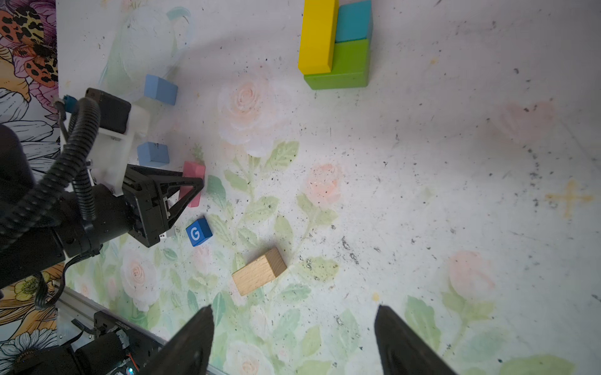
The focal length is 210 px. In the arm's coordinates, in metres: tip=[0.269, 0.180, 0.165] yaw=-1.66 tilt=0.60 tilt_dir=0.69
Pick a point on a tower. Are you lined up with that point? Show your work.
Tower: pixel (338, 48)
Spot straight below the gripper: (352, 238)
Gap right in the image ≈ -0.011 m
Gap up in the image ≈ 0.176 m
Image right, in the arm's axes = (cos(yaw), sin(yaw)) = (cos(-1.66), sin(-1.66)) = (-0.089, -0.996)
Image up, in the arm's axes = (-sin(yaw), cos(yaw)) = (0.996, -0.089)
Move = gap right × image right + gap up × image up = -0.011 × (-0.089, -0.996) + 0.176 × (0.996, -0.089) = (0.176, -0.005) m
Target = tip + move = (0.269, 0.180) + (0.176, -0.005) = (0.445, 0.175) m
Distance to move = √(0.176² + (-0.005)²) = 0.176 m
Lined up (within 0.02 m)? 0.176 ≥ 0.02, so no
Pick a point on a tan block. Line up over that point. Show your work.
Tan block: pixel (259, 270)
Spot straight below the gripper: (352, 238)
Gap right in the image ≈ -0.104 m
Gap up in the image ≈ -0.040 m
Image right, in the arm's axes = (cos(yaw), sin(yaw)) = (cos(-1.66), sin(-1.66)) = (-0.089, -0.996)
Image up, in the arm's axes = (-sin(yaw), cos(yaw)) = (0.996, -0.089)
Move = gap right × image right + gap up × image up = -0.104 × (-0.089, -0.996) + (-0.040) × (0.996, -0.089) = (-0.031, 0.107) m
Target = tip + move = (0.269, 0.180) + (-0.031, 0.107) = (0.238, 0.287) m
Distance to move = √((-0.031)² + 0.107²) = 0.111 m
Lined up before the move (within 0.02 m)? 0.111 ≥ 0.02, so no
